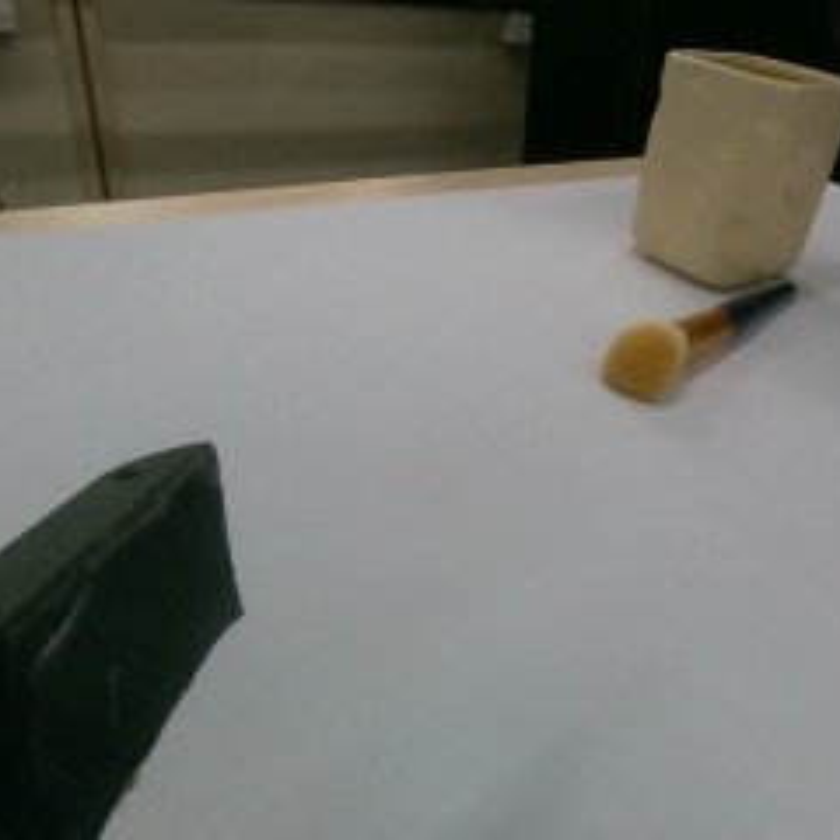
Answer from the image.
Operator: Estimate how far from the lens the cup at pixel (x=740, y=166) is. I need it in cm.
Robot: 37.6
Operator: How far should the jaws open to grab the cup at pixel (x=740, y=166)? I need it in cm.
Robot: 9.4
